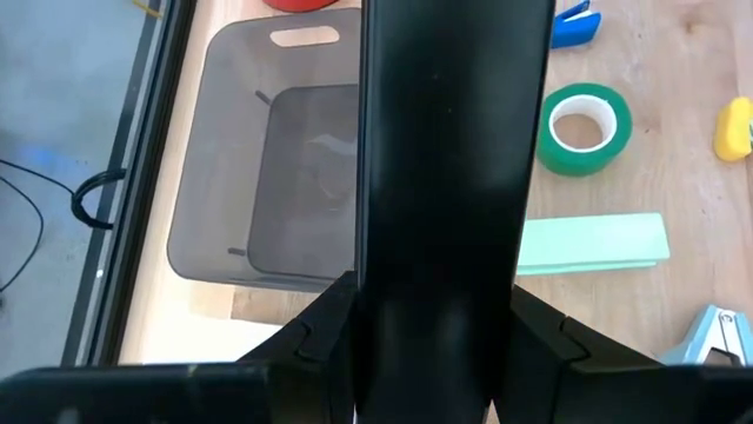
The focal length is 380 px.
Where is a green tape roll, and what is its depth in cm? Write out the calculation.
Location: (592, 100)
Edges: (579, 175), (590, 84)
Span in pixels = √((590 - 579)² + (175 - 84)²) = 92 px
True span ≈ 6.3 cm
Distance from the camera = focal length × true span / span in pixels = 380 × 6.3 / 92 = 26.0 cm
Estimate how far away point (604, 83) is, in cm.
28.5
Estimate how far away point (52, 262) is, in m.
1.559
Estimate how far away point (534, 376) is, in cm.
6.7
